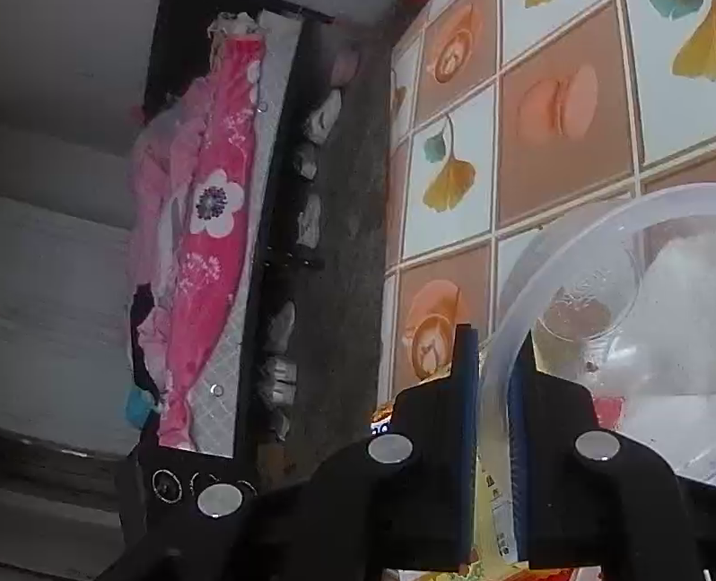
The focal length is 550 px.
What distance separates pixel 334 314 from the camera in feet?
6.276

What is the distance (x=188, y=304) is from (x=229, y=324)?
17.2 cm

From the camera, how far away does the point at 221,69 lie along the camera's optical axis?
2.092 meters

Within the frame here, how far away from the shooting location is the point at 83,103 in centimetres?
326.6

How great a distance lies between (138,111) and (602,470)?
12.147ft

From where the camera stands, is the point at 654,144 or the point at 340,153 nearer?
the point at 654,144

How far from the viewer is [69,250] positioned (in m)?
3.830

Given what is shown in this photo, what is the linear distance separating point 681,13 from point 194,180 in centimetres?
213.6

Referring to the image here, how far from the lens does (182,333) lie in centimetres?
194.6

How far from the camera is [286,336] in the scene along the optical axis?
7.661 ft

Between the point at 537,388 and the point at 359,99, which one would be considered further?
the point at 359,99

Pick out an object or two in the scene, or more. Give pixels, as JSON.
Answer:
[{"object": "yellow wrapper", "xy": [467, 579]}]

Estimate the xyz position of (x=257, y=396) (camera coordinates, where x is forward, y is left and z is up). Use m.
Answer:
(2.236, 0.425, -0.439)

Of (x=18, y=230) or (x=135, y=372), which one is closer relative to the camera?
(x=135, y=372)

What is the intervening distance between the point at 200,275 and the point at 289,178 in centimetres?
61.8

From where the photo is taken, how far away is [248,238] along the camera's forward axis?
1.915 metres

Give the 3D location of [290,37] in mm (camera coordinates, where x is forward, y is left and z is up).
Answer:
(2028, 306, 982)

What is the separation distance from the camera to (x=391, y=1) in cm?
184.1
